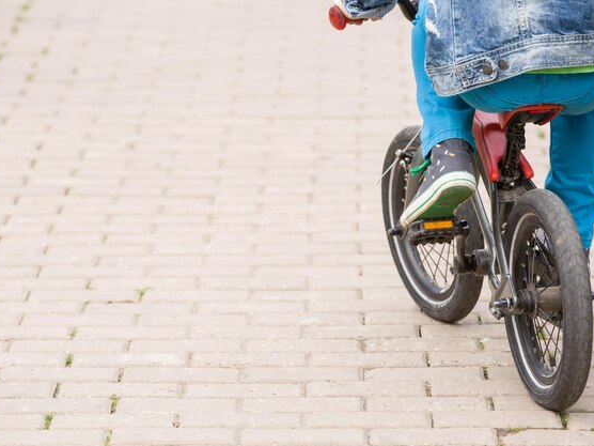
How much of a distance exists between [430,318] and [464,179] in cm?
189

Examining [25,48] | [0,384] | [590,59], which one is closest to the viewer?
[590,59]

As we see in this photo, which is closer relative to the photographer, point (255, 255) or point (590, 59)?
point (590, 59)

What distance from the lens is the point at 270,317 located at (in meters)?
8.93

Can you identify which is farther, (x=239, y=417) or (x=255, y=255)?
(x=255, y=255)

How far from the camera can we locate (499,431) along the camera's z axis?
7182 millimetres

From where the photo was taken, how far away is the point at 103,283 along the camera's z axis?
31.2ft

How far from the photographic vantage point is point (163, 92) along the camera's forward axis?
13974mm

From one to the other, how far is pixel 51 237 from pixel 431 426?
360 cm

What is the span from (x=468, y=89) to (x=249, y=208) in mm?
4354

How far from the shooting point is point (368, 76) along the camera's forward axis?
14411 millimetres

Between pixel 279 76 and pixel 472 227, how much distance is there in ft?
21.6

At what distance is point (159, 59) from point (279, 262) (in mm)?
5392

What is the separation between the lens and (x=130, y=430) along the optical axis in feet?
23.8

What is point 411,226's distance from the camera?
789cm

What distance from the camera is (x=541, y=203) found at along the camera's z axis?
22.9 feet

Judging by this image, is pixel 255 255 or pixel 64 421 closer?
pixel 64 421

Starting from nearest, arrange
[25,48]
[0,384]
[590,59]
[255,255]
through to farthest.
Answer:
1. [590,59]
2. [0,384]
3. [255,255]
4. [25,48]

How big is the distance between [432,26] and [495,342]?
197 cm

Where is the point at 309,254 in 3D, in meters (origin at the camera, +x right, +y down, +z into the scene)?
(0.06, 0.14, 10.07)

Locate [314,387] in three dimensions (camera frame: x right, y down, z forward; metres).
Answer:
(0.06, 0.60, 7.81)

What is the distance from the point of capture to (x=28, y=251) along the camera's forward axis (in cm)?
1013

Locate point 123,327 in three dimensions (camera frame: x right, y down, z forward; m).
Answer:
(-0.71, 0.43, 8.76)
